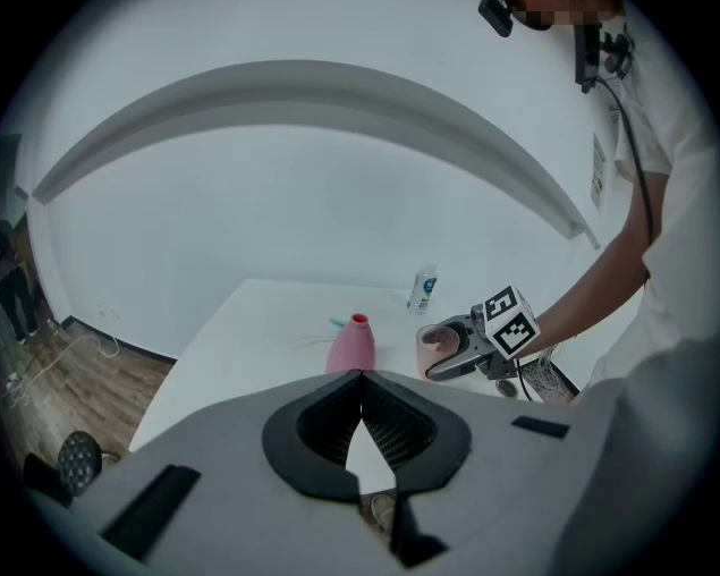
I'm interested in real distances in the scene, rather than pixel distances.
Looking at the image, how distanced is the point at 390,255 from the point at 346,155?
41.8 cm

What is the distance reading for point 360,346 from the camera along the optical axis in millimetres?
235

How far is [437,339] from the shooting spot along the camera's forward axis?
316 mm

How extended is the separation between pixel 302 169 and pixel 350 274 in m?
0.443

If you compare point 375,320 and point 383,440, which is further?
point 375,320

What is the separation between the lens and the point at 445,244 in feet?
2.339

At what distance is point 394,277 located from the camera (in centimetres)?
74.6

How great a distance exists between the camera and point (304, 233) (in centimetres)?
61.0

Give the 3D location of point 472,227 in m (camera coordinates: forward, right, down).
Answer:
(0.693, 0.525, -0.285)

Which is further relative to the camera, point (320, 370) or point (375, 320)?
point (375, 320)

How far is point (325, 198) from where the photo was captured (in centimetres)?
57.0

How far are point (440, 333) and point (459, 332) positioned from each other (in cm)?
3.7

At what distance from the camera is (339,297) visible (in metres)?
0.584

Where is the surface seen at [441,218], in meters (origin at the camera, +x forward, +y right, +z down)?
(0.659, 0.347, -0.298)

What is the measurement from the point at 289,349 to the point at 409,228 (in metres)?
0.607

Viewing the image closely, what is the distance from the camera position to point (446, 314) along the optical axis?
58.6 cm

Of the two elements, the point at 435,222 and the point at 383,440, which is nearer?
the point at 383,440
